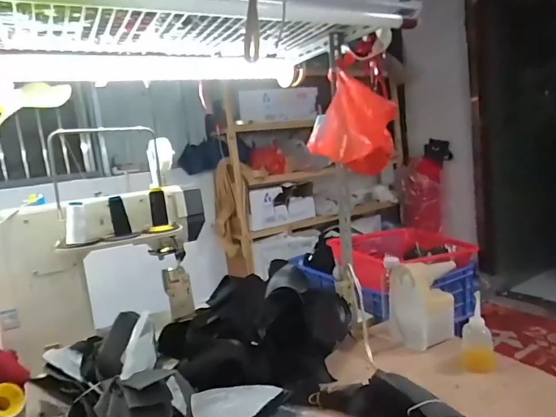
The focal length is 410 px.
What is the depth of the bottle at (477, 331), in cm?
88.9
